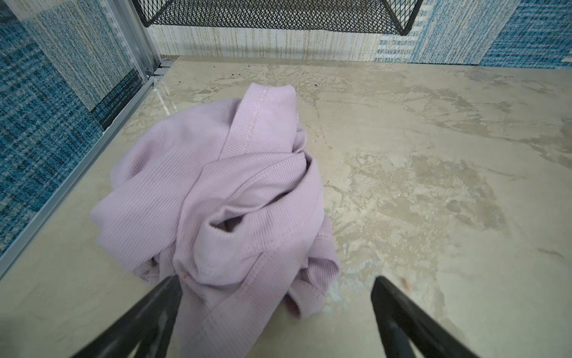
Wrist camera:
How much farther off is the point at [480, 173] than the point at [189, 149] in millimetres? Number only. 74
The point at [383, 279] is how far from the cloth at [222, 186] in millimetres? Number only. 107
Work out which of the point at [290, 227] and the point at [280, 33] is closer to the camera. point at [290, 227]
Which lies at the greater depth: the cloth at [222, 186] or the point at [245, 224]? cloth at [222, 186]
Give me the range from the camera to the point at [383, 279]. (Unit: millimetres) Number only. 86
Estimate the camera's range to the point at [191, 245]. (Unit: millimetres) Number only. 119
